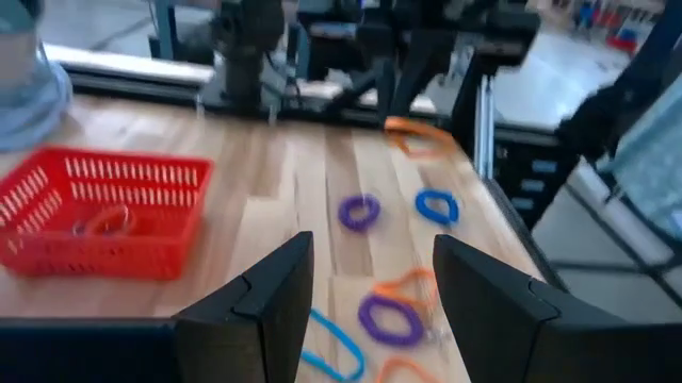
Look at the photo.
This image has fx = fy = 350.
range to the purple coil near (394, 339) from gripper tips: 0.19m
forward gripper travel left to the red basket near (69, 182): 0.21m
sideways alignment to the red basket near (69, 182): left by 0.27m
